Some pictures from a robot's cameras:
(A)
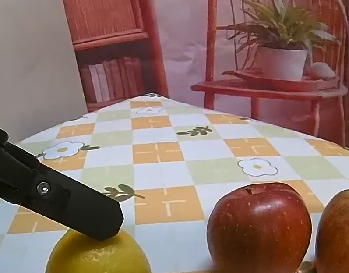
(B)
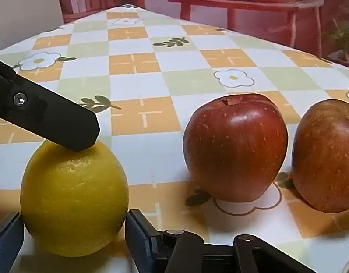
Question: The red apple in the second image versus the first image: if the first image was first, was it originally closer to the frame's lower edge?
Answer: yes

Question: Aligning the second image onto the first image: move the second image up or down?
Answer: down

